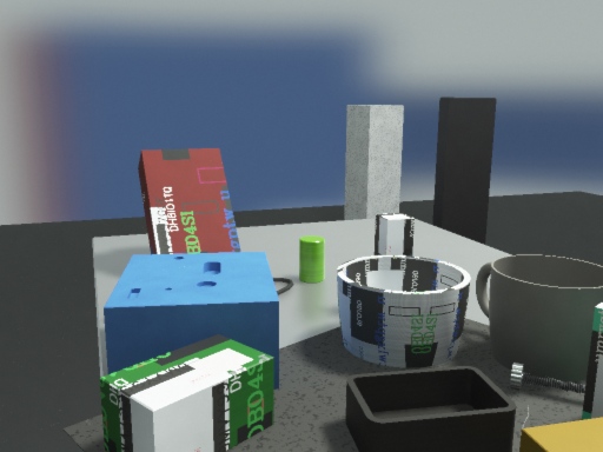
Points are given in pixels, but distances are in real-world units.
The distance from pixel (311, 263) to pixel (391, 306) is 23cm.
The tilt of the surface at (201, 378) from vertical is 90°.
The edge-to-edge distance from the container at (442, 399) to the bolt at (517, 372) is 4cm.
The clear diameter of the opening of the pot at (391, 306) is 10cm.
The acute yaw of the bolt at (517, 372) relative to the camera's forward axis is 65°.
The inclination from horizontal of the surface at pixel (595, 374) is 90°.
